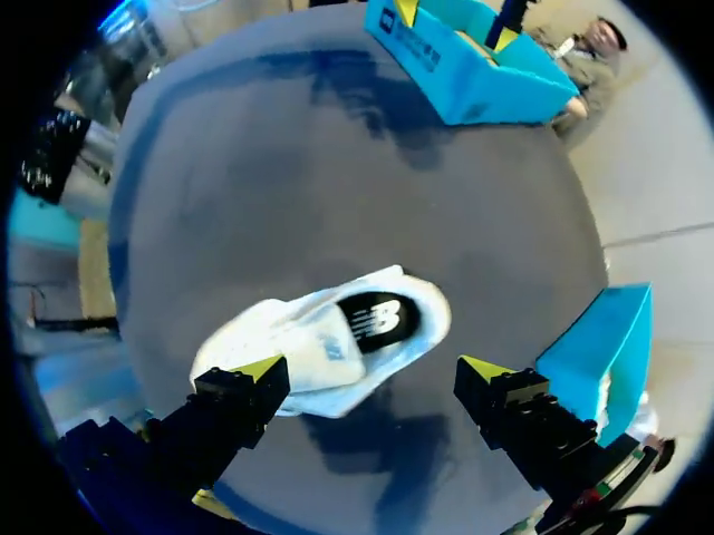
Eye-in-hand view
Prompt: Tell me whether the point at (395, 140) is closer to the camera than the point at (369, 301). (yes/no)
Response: No

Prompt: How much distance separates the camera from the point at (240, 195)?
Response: 26.3 cm

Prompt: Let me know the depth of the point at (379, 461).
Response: 26.2 cm

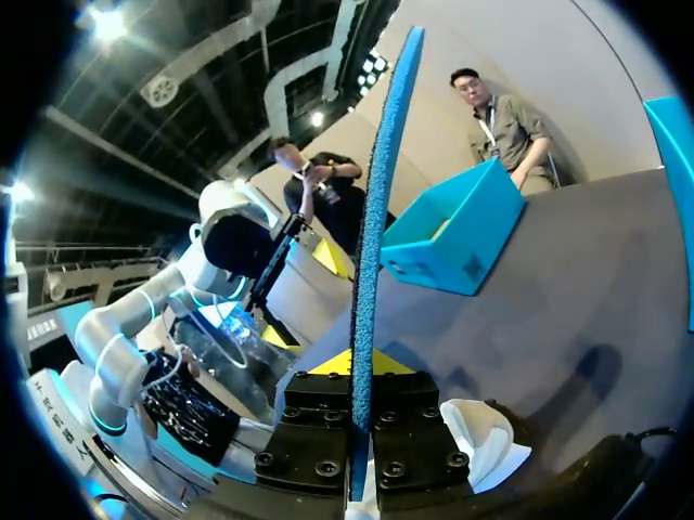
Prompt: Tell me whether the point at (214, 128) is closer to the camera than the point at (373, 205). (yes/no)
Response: No

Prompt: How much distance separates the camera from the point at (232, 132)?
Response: 369.0 cm

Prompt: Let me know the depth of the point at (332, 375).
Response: 7.6 cm

